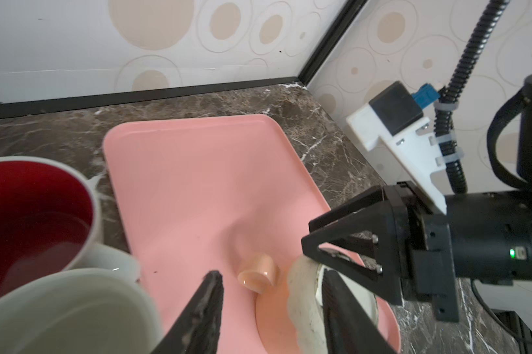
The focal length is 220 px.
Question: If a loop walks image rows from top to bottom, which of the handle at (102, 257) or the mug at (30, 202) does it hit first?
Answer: The mug.

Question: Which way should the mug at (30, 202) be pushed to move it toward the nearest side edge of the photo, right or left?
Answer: Left.

